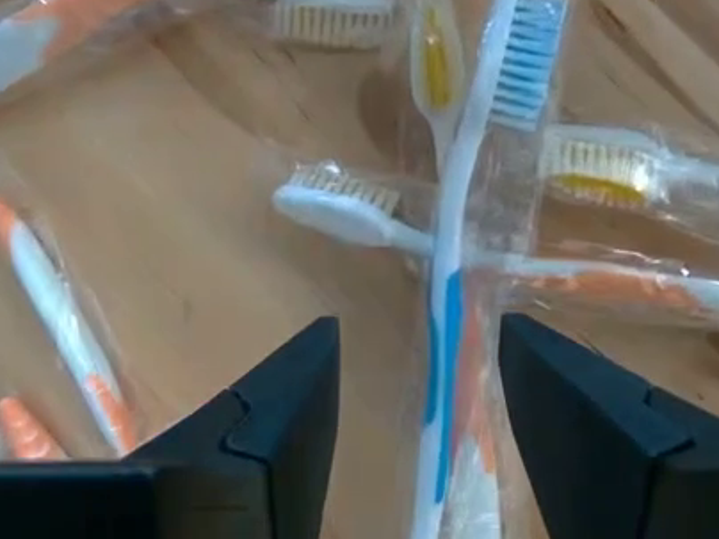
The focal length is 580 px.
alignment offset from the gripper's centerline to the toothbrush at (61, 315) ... Left: 0.104 meters / down: 0.027 meters
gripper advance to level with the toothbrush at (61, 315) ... 0.056 meters
